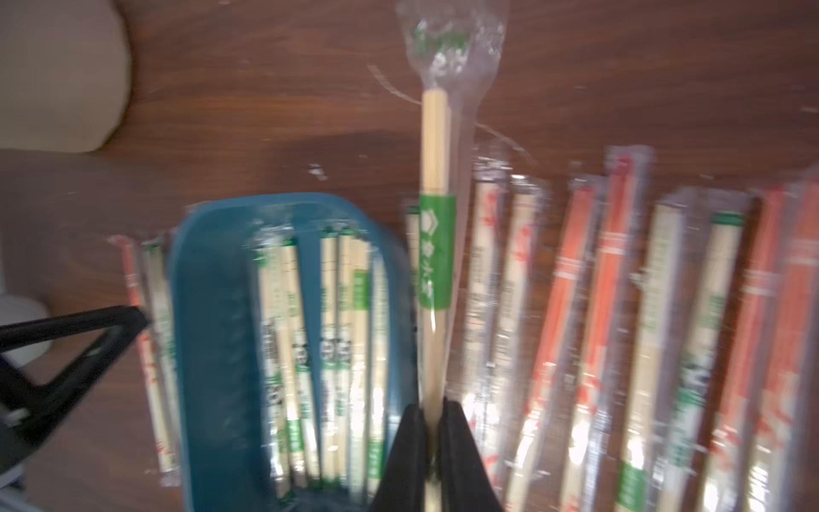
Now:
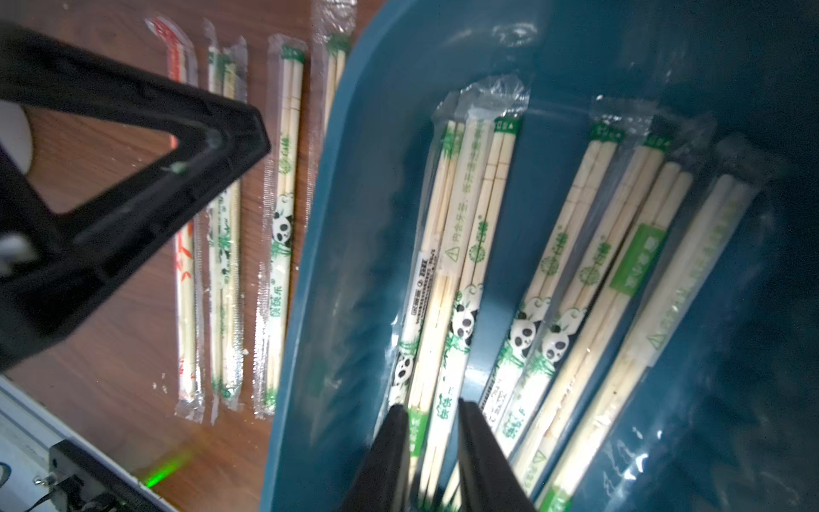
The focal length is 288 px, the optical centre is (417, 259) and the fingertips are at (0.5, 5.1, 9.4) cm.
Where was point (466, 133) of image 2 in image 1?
[267, 252]
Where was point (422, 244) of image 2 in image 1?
[262, 316]
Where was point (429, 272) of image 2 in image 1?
[273, 331]
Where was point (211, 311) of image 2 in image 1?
[170, 399]
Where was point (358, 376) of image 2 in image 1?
[246, 406]
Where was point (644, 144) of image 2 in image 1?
[341, 234]
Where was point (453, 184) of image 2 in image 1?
[269, 279]
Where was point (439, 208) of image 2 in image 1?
[266, 294]
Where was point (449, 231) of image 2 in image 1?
[273, 305]
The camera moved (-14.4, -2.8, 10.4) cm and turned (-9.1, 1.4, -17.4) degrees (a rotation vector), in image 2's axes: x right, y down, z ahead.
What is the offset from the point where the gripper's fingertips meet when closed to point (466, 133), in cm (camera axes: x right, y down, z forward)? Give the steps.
Match in image 1: (267, 252)
Lens distortion: small
With the camera's turn undone = (267, 252) rotated by (9.1, -1.4, 17.4) degrees = (270, 158)
Parallax in x = 270 − 466 = -196 px
Pixels from centre = 270 − 417 = -147 px
Depth = (focal length × move right − pixels from centre × move ahead) ÷ parallax = (288 × (-14.4) − (-147) × 10.4) ÷ (-196) = (-4147.2 − (-1528.8)) ÷ (-196) = -2618.4 ÷ (-196) = 13.4 cm
Right of the camera ≈ 2.3 cm
Down from the camera ≈ -5.5 cm
From the fingertips = (right, down, depth) − fingertips = (2.3, -5.5, 13.4) − (0.5, 5.1, 9.4) = (1.8, -10.6, 4.0) cm
Would the fingertips close on that exact spot? no
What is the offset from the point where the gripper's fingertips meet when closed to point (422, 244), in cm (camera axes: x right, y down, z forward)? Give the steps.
Match in image 1: (262, 316)
Lens distortion: small
With the camera's turn undone = (262, 316) rotated by (9.1, -1.4, 17.4) degrees = (251, 221)
Parallax in x = 251 − 422 = -171 px
Pixels from centre = 251 − 417 = -166 px
Depth = (focal length × move right − pixels from centre × move ahead) ÷ parallax = (288 × (-14.4) − (-166) × 10.4) ÷ (-171) = (-4147.2 − (-1726.4)) ÷ (-171) = -2420.8 ÷ (-171) = 14.2 cm
Right of the camera = (x − centre x) × depth ÷ focal length = (422 − 417) × 14.2 ÷ 288 = 0.2 cm
Down from the camera = (y − centre y) × depth ÷ focal length = (244 − 259) × 14.2 ÷ 288 = -0.7 cm
From the fingertips = (right, down, depth) − fingertips = (0.2, -0.7, 14.2) − (0.5, 5.1, 9.4) = (-0.3, -5.8, 4.8) cm
Would the fingertips close on that exact spot? no
